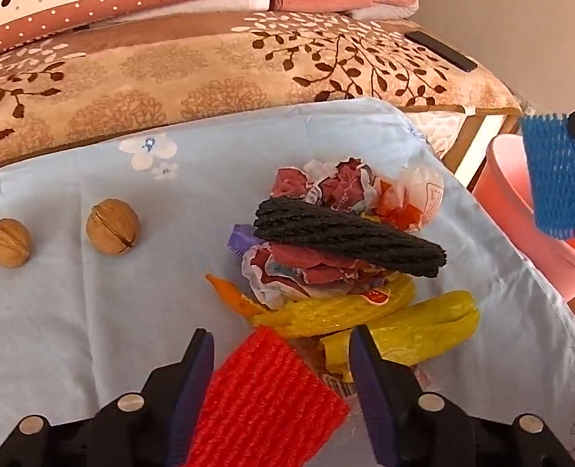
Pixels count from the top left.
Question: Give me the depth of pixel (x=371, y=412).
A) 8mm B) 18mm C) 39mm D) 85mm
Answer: D

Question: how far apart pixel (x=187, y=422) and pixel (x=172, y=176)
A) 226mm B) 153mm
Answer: A

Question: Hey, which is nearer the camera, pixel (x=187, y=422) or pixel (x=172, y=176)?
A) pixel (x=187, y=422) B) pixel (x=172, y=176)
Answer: A

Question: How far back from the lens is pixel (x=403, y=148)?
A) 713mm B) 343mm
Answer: B

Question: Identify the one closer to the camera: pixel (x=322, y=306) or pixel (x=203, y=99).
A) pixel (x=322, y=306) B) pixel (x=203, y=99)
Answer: A

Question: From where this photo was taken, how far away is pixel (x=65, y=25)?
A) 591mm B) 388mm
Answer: B

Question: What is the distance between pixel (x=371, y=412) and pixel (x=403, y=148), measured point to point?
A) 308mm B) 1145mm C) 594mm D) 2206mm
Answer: A

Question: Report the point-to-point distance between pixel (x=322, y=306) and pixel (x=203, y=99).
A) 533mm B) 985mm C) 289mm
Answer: C

